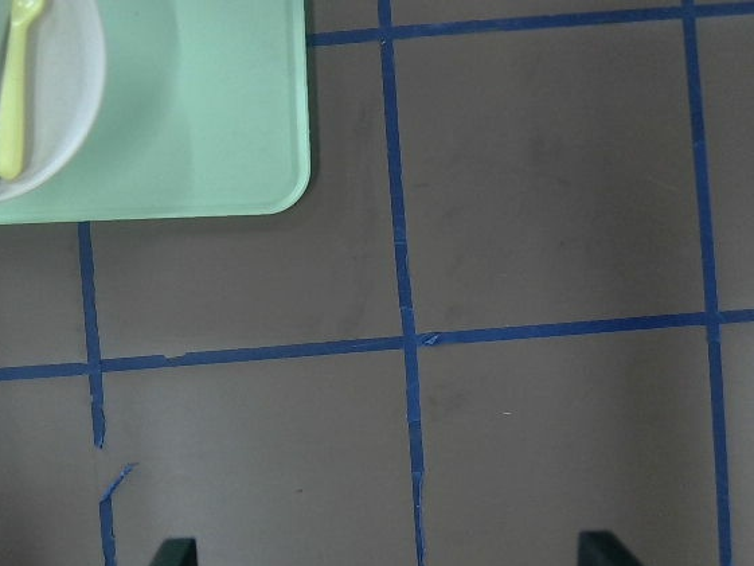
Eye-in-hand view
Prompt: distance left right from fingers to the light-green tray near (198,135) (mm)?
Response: Left: 122 mm.

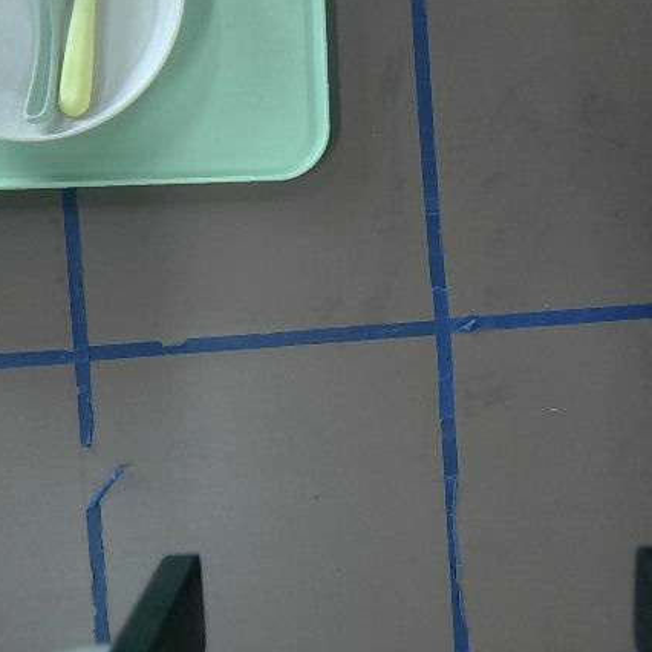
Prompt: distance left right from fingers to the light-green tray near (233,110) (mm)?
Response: Left: 101 mm.

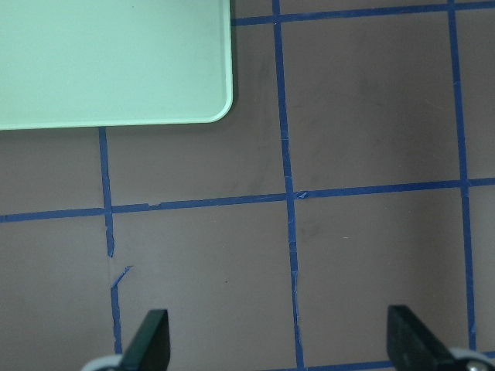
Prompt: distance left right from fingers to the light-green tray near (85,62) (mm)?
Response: Left: 232 mm.

